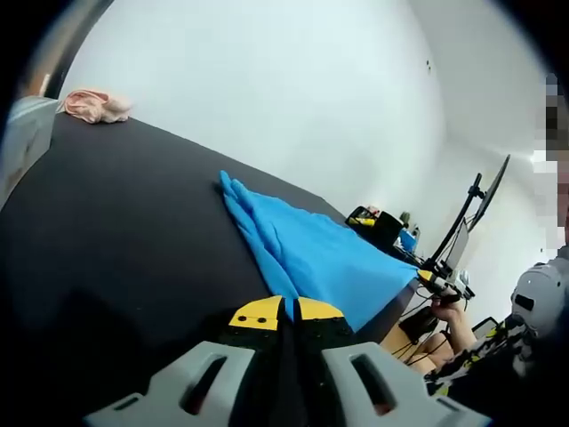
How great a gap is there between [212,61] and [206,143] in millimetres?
295

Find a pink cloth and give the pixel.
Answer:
(96, 105)

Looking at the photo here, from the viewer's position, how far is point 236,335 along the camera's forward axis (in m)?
0.068

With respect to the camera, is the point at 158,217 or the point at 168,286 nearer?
the point at 168,286

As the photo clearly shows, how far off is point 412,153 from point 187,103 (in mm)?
1764

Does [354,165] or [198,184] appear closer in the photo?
[198,184]

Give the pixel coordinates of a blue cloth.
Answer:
[307, 253]

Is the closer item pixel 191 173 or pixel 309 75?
pixel 191 173

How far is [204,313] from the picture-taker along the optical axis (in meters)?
0.104

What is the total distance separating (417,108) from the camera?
1.086 m

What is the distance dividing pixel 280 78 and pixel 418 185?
6.895 ft

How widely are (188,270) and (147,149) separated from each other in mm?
286

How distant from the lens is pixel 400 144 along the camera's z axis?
121.0 centimetres

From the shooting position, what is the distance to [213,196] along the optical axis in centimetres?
27.5

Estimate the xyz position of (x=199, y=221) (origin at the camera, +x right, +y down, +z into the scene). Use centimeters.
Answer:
(-10.0, 0.8, 19.4)

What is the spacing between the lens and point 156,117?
0.430 metres

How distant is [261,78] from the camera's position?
53.4 cm

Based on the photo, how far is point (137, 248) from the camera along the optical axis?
10.7cm

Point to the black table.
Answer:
[124, 231]

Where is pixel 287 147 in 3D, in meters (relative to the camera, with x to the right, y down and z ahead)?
(-0.006, -0.285, 0.761)
